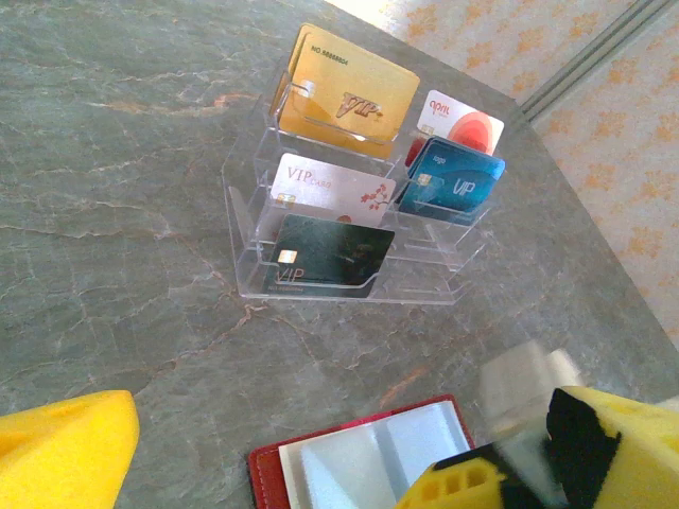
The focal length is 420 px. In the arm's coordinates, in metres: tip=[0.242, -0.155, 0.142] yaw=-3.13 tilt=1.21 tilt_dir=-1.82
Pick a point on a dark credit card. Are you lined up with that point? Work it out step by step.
Dark credit card: at (329, 248)
Where the gripper would land if it went straight down: (171, 495)
Error right in the image ≈ 0.056 m
Error up in the image ≈ 0.137 m
Image right, in the arm's axes = (cos(yaw), sin(yaw)) = (cos(-3.13), sin(-3.13)) = (-1.000, -0.012)
Image up, in the arm's axes = (-sin(yaw), cos(yaw)) = (0.012, -1.000)
Move = error right · image right + error up · image up = 0.056 · (-1.000, -0.012) + 0.137 · (0.012, -1.000) = (-0.054, -0.138) m
Goal = tip + move = (0.242, -0.155) + (-0.054, -0.138) = (0.188, -0.293) m
Distance to move = √((-0.054)² + (-0.138)²) = 0.148 m
Lined up (within 0.02 m)? 0.148 ≥ 0.02, so no
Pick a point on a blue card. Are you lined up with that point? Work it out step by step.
Blue card: at (455, 186)
Where the gripper would land if it went straight down: (171, 495)
Error right in the image ≈ 0.141 m
Error up in the image ≈ 0.208 m
Image right, in the arm's axes = (cos(yaw), sin(yaw)) = (cos(-3.13), sin(-3.13)) = (-1.000, -0.012)
Image up, in the arm's axes = (-sin(yaw), cos(yaw)) = (0.012, -1.000)
Move = error right · image right + error up · image up = 0.141 · (-1.000, -0.012) + 0.208 · (0.012, -1.000) = (-0.139, -0.210) m
Goal = tip + move = (0.242, -0.155) + (-0.139, -0.210) = (0.103, -0.365) m
Distance to move = √((-0.139)² + (-0.210)²) = 0.252 m
Lined up (within 0.02 m)? 0.252 ≥ 0.02, so no
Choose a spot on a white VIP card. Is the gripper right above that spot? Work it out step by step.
White VIP card: at (329, 190)
Where the gripper would land if it went straight down: (171, 495)
Error right in the image ≈ 0.040 m
Error up in the image ≈ 0.160 m
Image right, in the arm's axes = (cos(yaw), sin(yaw)) = (cos(-3.13), sin(-3.13)) = (-1.000, -0.012)
Image up, in the arm's axes = (-sin(yaw), cos(yaw)) = (0.012, -1.000)
Move = error right · image right + error up · image up = 0.040 · (-1.000, -0.012) + 0.160 · (0.012, -1.000) = (-0.038, -0.160) m
Goal = tip + move = (0.242, -0.155) + (-0.038, -0.160) = (0.204, -0.315) m
Distance to move = √((-0.038)² + (-0.160)²) = 0.164 m
Lined up (within 0.02 m)? 0.164 ≥ 0.02, so no
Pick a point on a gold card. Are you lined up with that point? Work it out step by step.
Gold card: at (345, 97)
Where the gripper would land if it went straight down: (171, 495)
Error right in the image ≈ 0.026 m
Error up in the image ≈ 0.201 m
Image right, in the arm's axes = (cos(yaw), sin(yaw)) = (cos(-3.13), sin(-3.13)) = (-1.000, -0.012)
Image up, in the arm's axes = (-sin(yaw), cos(yaw)) = (0.012, -1.000)
Move = error right · image right + error up · image up = 0.026 · (-1.000, -0.012) + 0.201 · (0.012, -1.000) = (-0.024, -0.201) m
Goal = tip + move = (0.242, -0.155) + (-0.024, -0.201) = (0.218, -0.356) m
Distance to move = √((-0.024)² + (-0.201)²) = 0.202 m
Lined up (within 0.02 m)? 0.202 ≥ 0.02, so no
